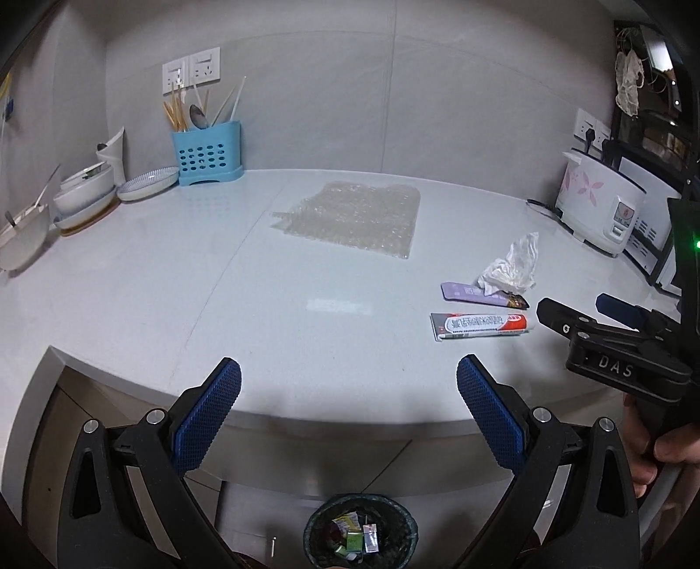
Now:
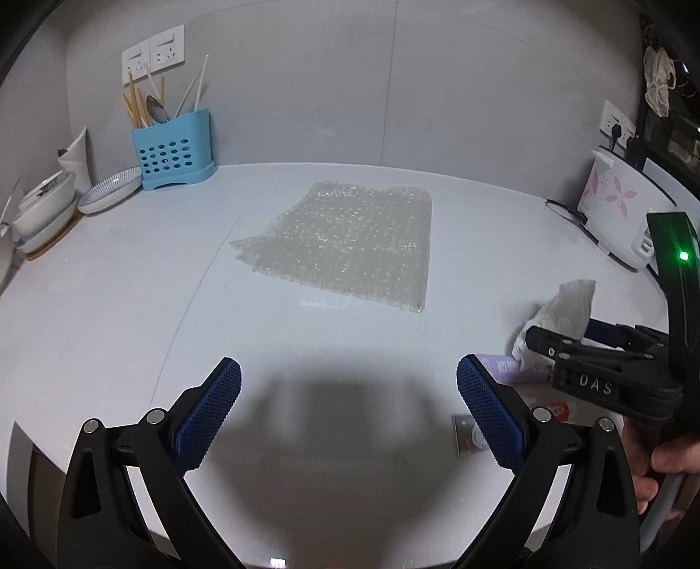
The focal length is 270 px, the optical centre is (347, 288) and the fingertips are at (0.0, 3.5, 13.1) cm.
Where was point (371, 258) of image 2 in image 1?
[371, 227]
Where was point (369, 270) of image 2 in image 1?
[369, 235]
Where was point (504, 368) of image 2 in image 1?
[470, 293]
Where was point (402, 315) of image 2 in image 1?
[393, 260]
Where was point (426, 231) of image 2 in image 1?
[414, 213]
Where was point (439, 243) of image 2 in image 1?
[424, 221]
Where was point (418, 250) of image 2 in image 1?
[407, 224]
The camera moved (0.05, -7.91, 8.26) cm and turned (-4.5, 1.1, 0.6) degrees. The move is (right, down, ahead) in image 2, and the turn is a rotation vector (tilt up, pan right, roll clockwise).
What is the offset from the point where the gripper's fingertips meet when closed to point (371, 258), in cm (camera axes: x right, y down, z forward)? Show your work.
In image 1: (371, 227)
Lens distortion: small
With the camera's turn undone = (371, 227) rotated by (4.5, -1.1, -0.6) degrees = (365, 204)
Parallax in y = 204 - 258 = -54 px
Pixels from centre = 204 - 288 = -84 px
Depth = (focal length * move down - pixels from centre * move ahead) / parallax = (270 * (-7.91) - (-84) * 8.26) / (-54) = (-2135.7 - (-693.84)) / (-54) = -1441.86 / (-54) = 26.7 cm
Right of the camera = (x - centre x) * depth / focal length = (371 - 347) * 26.7 / 270 = 2.4 cm
Down from the camera = (y - centre y) * depth / focal length = (258 - 288) * 26.7 / 270 = -3.0 cm
Offset = (right, down, depth) - fingertips = (2.4, -3.0, 26.7) - (0.0, 3.5, 13.1) = (2.4, -6.5, 13.6) cm
Between the fingers? no
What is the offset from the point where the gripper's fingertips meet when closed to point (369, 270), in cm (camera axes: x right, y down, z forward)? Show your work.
In image 1: (369, 235)
Lens distortion: small
With the camera's turn undone = (369, 235) rotated by (4.5, -1.1, -0.6) degrees = (363, 212)
Parallax in y = 212 - 270 = -58 px
Pixels from centre = 212 - 288 = -76 px
Depth = (focal length * move down - pixels from centre * move ahead) / parallax = (270 * (-7.91) - (-76) * 8.26) / (-58) = (-2135.7 - (-627.76)) / (-58) = -1507.94 / (-58) = 26.0 cm
Right of the camera = (x - centre x) * depth / focal length = (369 - 347) * 26.0 / 270 = 2.1 cm
Down from the camera = (y - centre y) * depth / focal length = (270 - 288) * 26.0 / 270 = -1.7 cm
Offset = (right, down, depth) - fingertips = (2.1, -1.7, 26.0) - (0.0, 3.5, 13.1) = (2.1, -5.2, 12.9) cm
Between the fingers? no
